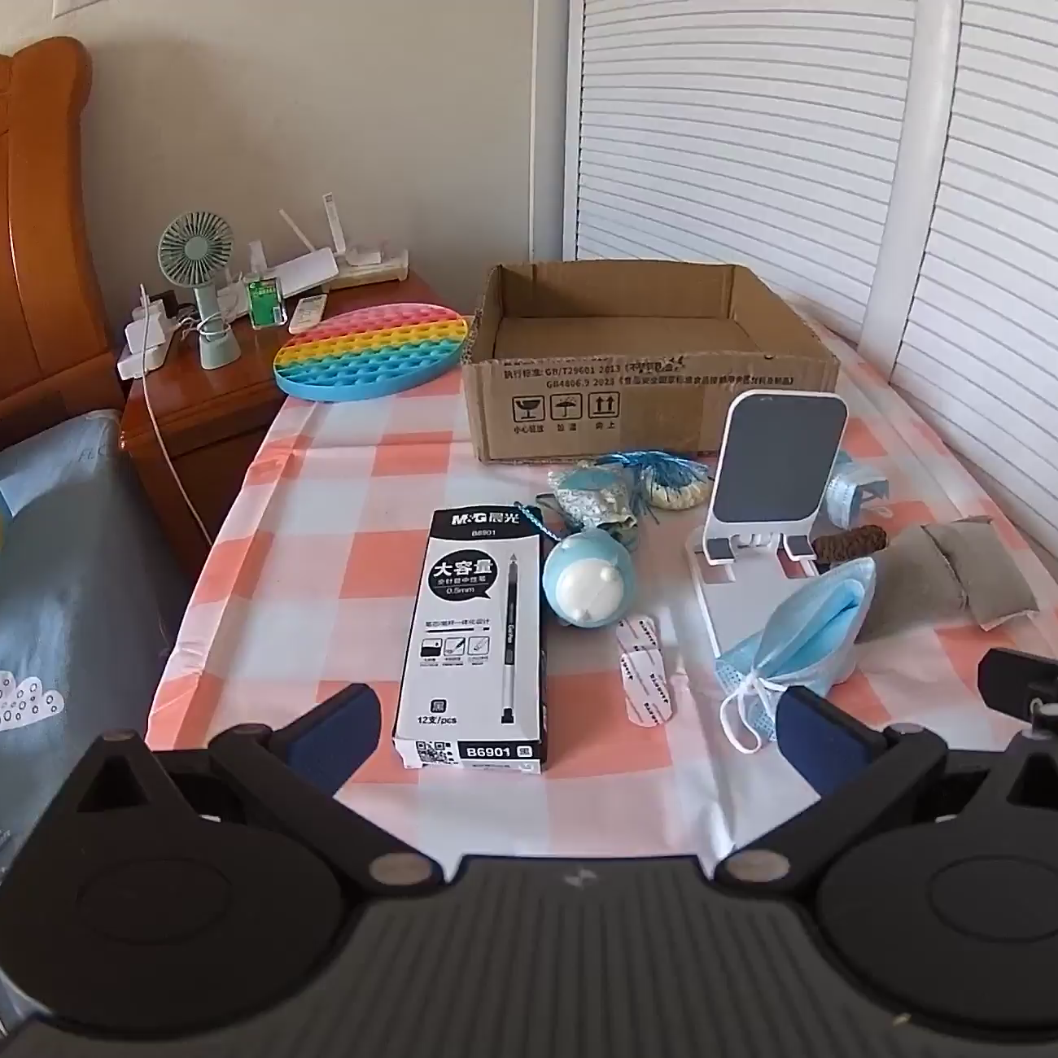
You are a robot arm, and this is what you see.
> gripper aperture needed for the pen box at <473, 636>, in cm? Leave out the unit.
6.5
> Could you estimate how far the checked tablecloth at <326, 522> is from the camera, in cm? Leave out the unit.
37.2
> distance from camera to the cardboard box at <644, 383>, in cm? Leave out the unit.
37.9
